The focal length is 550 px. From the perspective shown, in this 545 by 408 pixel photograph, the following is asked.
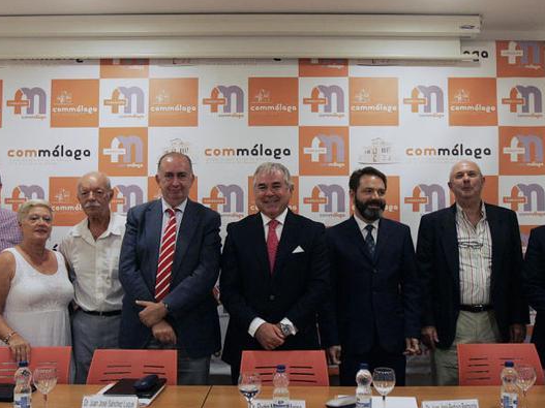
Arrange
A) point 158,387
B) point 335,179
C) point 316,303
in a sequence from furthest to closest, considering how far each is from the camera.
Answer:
1. point 335,179
2. point 316,303
3. point 158,387

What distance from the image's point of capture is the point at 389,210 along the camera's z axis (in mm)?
3909

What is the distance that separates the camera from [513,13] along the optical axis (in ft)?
12.6

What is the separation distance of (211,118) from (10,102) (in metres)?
1.45

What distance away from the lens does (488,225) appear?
3.26m

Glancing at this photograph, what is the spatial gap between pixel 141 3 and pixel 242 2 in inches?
26.4

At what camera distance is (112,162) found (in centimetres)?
391

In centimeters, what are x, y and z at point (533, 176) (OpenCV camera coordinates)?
(182, -19, 391)

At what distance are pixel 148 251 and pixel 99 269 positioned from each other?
0.34m

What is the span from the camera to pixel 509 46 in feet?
13.2

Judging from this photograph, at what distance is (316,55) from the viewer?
387 centimetres

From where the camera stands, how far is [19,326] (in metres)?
2.83

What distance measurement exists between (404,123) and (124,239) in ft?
6.88

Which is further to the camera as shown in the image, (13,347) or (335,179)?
(335,179)

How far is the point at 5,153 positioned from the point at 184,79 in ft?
4.53

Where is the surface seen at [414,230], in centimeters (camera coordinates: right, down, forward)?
(99, 19, 390)

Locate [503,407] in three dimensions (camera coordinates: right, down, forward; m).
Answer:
(0.81, 0.72, 1.95)

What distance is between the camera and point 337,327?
10.3 feet

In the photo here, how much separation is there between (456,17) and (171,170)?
2.26 metres

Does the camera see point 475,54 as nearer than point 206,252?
No

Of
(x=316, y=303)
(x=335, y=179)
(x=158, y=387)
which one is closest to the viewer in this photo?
(x=158, y=387)

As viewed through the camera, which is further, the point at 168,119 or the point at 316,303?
the point at 168,119

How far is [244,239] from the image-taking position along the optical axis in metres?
3.09
